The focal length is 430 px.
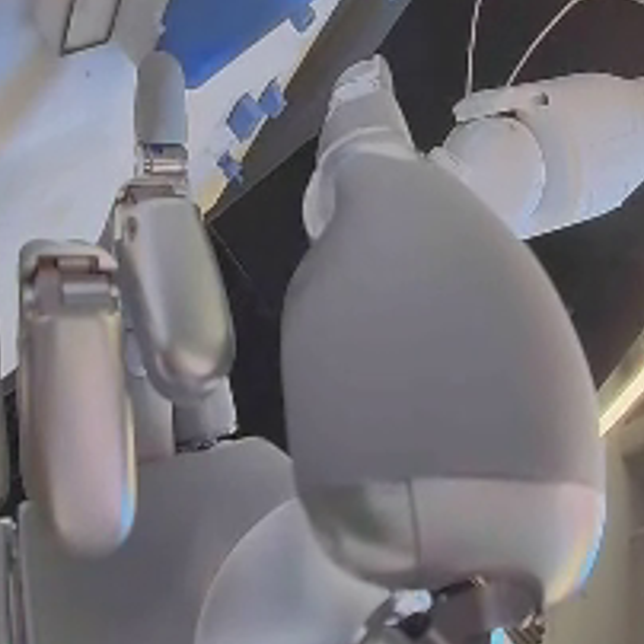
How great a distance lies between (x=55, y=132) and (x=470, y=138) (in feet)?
1.012

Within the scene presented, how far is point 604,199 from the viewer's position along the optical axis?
35.5 centimetres

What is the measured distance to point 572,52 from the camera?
1.973 feet

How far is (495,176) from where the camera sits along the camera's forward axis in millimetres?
326

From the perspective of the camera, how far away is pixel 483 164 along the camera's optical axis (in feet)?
1.072

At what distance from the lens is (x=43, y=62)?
4.04 inches

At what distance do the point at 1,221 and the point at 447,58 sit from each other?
2.345 ft

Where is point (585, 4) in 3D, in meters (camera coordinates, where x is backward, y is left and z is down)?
(-0.561, -0.451, -0.376)

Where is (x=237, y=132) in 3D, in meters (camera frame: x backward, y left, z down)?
(-0.275, 0.056, -0.102)

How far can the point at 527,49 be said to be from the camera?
62.4 centimetres

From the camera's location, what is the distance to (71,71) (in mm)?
118

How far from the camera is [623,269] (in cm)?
94.4

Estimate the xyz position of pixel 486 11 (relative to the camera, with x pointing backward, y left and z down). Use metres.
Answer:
(-0.614, -0.290, -0.390)

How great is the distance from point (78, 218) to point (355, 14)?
34.3 cm

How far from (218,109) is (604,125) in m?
0.337

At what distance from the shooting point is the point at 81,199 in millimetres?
192
